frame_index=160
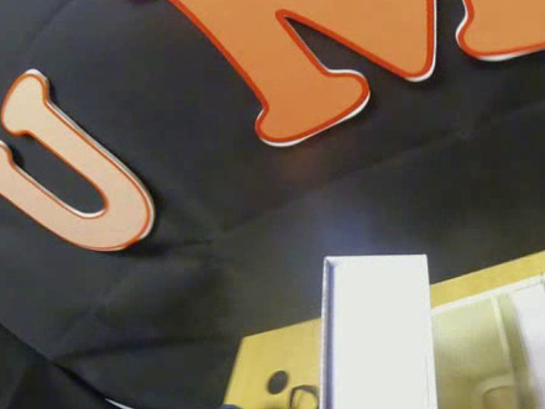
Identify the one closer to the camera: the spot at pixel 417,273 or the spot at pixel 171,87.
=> spot at pixel 417,273
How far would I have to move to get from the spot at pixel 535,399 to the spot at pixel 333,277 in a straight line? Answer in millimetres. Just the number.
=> 225
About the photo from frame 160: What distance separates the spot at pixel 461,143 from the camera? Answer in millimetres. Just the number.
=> 403
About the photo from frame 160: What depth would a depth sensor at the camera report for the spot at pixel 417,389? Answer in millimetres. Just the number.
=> 88
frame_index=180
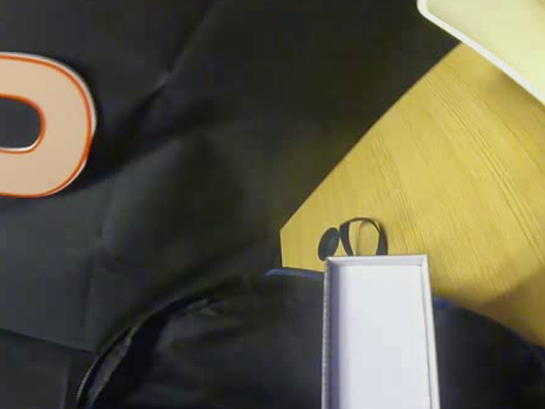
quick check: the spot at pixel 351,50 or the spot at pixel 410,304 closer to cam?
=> spot at pixel 410,304
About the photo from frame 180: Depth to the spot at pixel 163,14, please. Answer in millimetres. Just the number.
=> 402
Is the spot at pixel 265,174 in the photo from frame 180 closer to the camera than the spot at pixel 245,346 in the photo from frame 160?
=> yes
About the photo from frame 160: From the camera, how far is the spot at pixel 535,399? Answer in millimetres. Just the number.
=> 200
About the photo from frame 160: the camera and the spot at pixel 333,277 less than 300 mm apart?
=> yes
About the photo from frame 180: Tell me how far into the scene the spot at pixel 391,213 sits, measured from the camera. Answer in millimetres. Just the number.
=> 512
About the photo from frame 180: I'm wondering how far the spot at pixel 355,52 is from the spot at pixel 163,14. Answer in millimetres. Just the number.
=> 249
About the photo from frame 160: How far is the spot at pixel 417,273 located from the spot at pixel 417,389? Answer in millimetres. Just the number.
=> 38
